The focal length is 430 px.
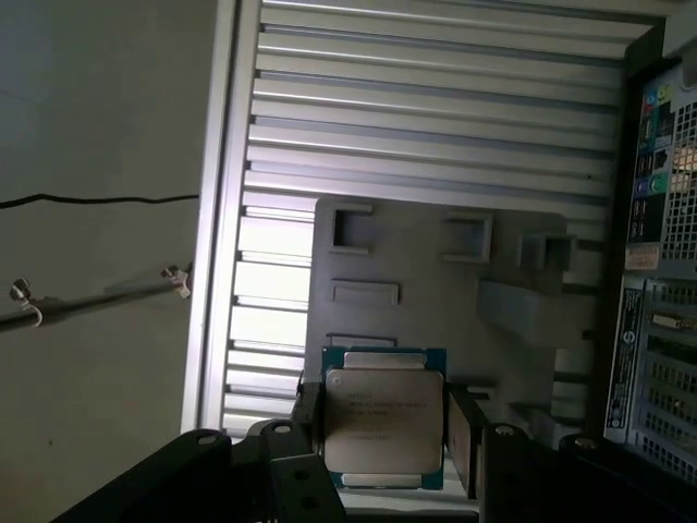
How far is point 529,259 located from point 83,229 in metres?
1.27

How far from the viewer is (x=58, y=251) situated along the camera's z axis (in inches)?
48.42

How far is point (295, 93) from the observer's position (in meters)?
0.37

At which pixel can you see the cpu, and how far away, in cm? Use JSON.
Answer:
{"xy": [383, 418], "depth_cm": 15.5}

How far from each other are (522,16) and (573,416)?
13.88 inches

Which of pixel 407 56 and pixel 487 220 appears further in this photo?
pixel 407 56

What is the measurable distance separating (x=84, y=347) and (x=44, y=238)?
33.5 centimetres

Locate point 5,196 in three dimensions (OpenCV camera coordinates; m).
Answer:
(-0.990, -0.202, 1.226)

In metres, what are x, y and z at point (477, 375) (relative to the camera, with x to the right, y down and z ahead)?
(0.111, 0.095, 0.374)

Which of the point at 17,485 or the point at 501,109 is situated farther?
the point at 17,485

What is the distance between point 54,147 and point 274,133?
3.846 ft

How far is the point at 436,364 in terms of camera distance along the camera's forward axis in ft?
0.53

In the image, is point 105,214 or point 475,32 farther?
point 105,214

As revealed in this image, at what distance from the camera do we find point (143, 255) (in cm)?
122.7

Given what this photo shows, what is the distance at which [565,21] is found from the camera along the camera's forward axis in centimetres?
36.6

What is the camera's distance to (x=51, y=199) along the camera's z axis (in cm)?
122.8

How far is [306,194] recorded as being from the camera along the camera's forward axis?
1.234 feet

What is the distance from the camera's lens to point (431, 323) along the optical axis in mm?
372
